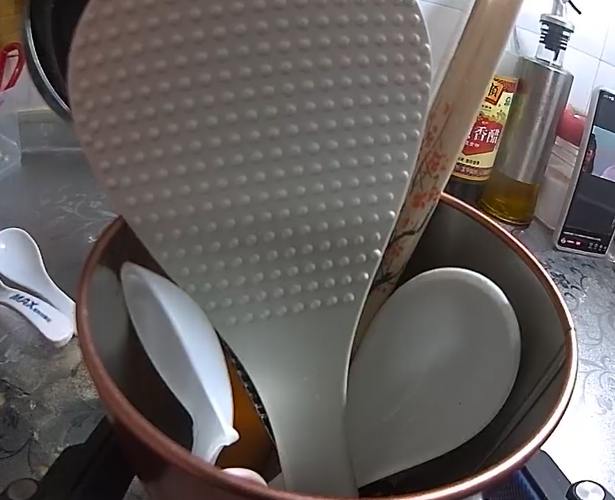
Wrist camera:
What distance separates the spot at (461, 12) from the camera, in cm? 38.1 cm
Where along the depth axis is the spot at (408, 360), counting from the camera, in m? 0.096 m
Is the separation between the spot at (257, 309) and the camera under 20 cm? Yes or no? yes
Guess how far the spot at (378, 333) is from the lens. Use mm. 99 mm
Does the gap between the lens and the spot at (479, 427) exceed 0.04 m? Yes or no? yes
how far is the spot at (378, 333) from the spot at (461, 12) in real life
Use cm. 41.3 cm
